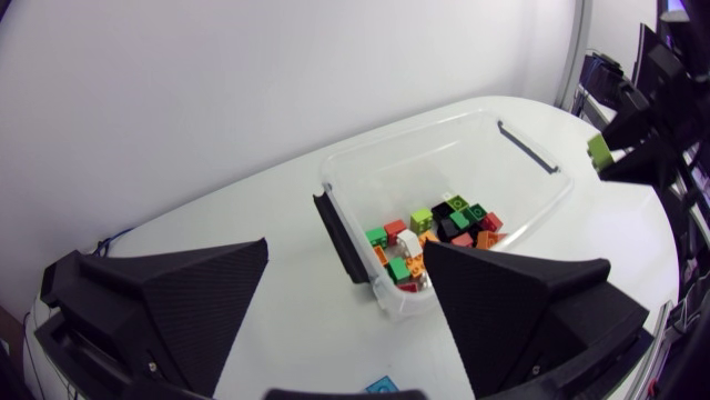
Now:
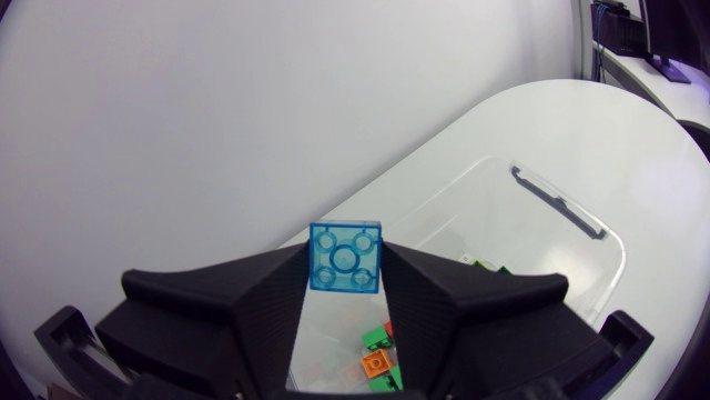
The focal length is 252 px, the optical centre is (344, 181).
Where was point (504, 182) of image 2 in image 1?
[489, 131]
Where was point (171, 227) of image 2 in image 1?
[193, 119]
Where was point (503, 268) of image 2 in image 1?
[476, 205]
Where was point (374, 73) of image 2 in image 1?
[401, 44]
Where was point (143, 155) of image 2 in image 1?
[198, 43]
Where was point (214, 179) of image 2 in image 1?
[252, 84]
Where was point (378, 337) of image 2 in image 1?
[378, 235]
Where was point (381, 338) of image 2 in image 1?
[380, 236]
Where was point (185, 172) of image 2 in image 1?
[230, 70]
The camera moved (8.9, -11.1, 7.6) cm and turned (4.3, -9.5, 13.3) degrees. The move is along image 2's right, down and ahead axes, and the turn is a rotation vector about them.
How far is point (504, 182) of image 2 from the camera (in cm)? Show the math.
Match in image 1: (489, 131)
Lens distortion: too large to triangulate
Depth ≈ 22.5 cm
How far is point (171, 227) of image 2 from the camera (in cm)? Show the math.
Match in image 1: (193, 119)
Lens distortion: too large to triangulate
Depth ≈ 38.6 cm
